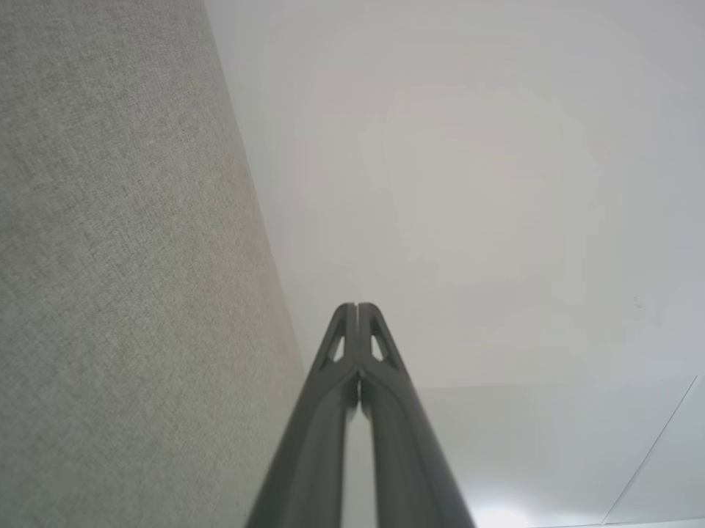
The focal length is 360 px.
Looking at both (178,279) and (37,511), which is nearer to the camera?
(37,511)

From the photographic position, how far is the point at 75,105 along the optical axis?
15.7 centimetres

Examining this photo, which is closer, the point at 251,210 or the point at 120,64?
the point at 120,64

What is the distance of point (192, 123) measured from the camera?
0.836 feet

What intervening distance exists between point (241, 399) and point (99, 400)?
0.15 m

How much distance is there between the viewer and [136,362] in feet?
0.61

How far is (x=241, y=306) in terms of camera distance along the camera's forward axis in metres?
0.31

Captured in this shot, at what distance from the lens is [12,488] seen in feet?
0.41

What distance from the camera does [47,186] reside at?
0.469 ft

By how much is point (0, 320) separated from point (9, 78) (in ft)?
0.30

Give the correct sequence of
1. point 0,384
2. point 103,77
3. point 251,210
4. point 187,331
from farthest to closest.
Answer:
point 251,210, point 187,331, point 103,77, point 0,384

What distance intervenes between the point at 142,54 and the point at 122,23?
0.061ft

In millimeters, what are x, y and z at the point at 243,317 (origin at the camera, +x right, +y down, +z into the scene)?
(-94, 45, 312)

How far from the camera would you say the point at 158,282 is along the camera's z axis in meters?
0.20

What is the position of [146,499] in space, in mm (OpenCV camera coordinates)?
(-108, 124, 190)

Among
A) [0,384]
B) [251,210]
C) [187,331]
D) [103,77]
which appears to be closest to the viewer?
[0,384]

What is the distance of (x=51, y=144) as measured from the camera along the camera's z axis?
0.14 m

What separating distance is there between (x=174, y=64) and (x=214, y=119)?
5.9 cm

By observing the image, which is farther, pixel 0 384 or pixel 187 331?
pixel 187 331

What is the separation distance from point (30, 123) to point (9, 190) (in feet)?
0.10

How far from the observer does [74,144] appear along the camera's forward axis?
0.513 feet

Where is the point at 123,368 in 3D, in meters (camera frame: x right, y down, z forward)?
(-0.112, 0.051, 0.177)

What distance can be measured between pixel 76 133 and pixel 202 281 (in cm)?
11.8
